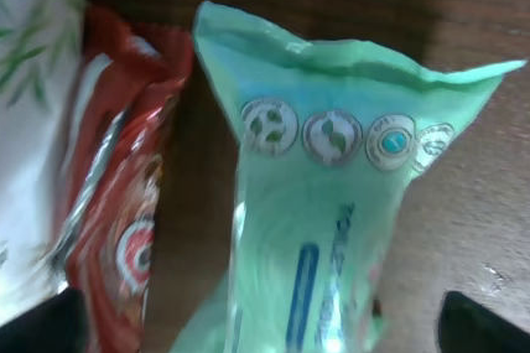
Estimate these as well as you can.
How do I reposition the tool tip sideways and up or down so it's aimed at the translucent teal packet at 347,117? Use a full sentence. The end effector points straight at the translucent teal packet at 347,117 after shifting 21 millimetres right and 41 millimetres up.
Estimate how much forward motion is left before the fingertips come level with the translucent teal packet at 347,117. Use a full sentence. Only counting the approach direction, the translucent teal packet at 347,117 is forward of the fingertip plane by 20 millimetres.
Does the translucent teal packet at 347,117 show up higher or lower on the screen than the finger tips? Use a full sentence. The translucent teal packet at 347,117 is higher in the picture.
